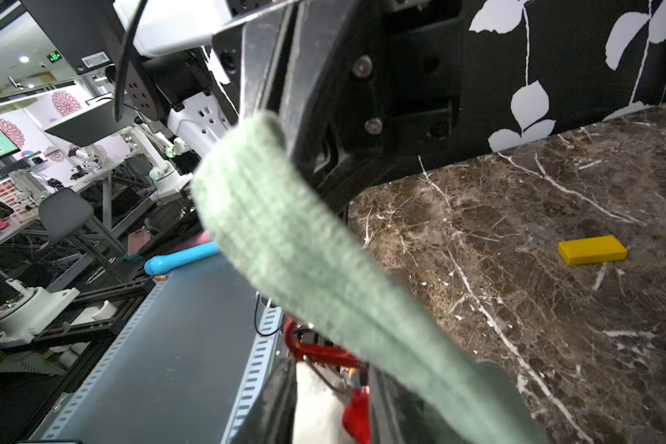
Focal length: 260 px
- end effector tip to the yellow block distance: 41.9 cm.
